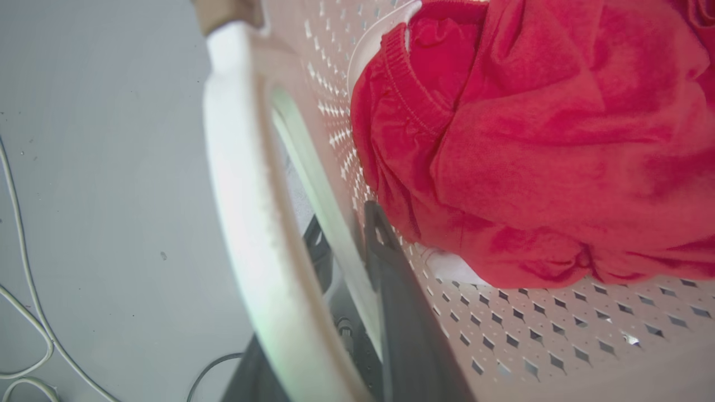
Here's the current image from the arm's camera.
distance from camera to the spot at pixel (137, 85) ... 40.1 centimeters
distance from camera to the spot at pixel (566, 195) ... 15.3 centimeters
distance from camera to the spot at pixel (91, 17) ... 38.2 centimeters
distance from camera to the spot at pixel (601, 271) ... 17.0 centimeters
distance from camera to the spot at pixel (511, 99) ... 16.1 centimeters
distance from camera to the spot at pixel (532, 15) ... 15.9 centimeters
